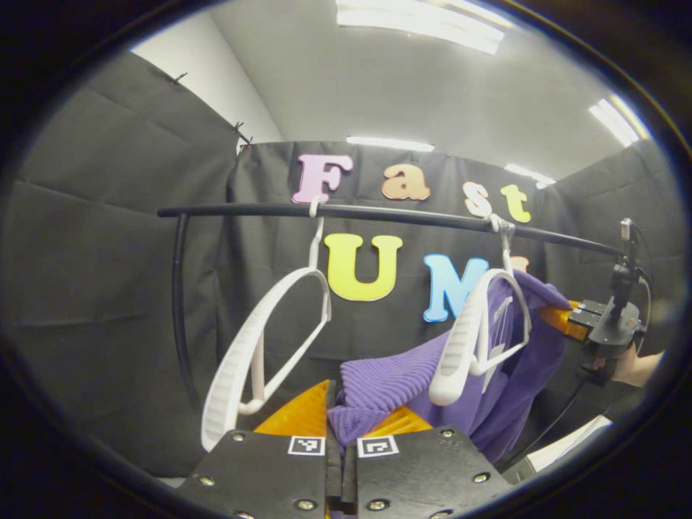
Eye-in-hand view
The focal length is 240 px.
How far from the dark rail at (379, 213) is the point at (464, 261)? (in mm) Approx. 914 millimetres.
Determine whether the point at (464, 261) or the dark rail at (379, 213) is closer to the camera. The dark rail at (379, 213).
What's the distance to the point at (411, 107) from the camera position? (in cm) Approx. 179.4 centimetres.
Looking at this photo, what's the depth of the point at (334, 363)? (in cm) Approx. 88.6 centimetres.
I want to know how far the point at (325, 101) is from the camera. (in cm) Approx. 181.1 centimetres.
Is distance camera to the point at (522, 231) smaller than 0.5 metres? Yes.
